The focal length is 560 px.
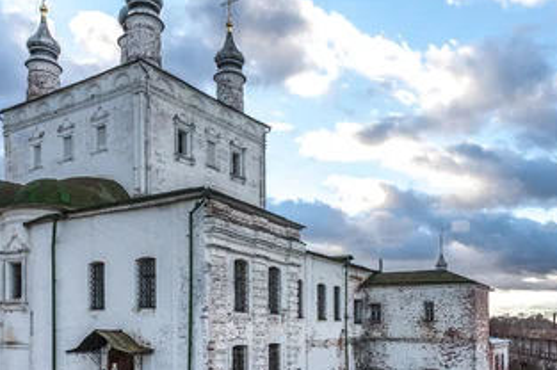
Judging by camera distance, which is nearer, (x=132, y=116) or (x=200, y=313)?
(x=200, y=313)

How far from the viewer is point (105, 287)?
1795cm

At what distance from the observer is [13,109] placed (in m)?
28.1

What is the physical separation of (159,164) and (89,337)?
863cm

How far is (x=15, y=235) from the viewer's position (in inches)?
822

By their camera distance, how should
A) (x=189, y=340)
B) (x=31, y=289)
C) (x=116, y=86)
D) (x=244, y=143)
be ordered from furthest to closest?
(x=244, y=143), (x=116, y=86), (x=31, y=289), (x=189, y=340)

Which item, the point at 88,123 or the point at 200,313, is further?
the point at 88,123

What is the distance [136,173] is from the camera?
22.9 m

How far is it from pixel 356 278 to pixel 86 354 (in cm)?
1497

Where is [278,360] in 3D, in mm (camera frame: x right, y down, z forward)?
(9, 6195, 19531)

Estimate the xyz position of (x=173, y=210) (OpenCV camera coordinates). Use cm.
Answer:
(-303, 80, 1692)

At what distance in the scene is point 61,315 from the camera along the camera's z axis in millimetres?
18969

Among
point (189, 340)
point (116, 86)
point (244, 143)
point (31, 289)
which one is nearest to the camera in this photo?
point (189, 340)

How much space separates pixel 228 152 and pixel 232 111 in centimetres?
203

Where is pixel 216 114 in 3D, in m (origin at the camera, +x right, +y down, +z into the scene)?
(-2.84, -3.22, 27.32)

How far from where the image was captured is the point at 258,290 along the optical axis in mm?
18645

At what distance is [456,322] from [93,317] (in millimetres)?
16869

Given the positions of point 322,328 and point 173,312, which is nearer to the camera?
point 173,312

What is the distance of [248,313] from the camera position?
59.0 ft

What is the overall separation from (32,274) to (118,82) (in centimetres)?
851

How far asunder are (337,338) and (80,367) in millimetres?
12313

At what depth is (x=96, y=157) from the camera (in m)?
24.5

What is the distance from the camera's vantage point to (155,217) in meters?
17.2
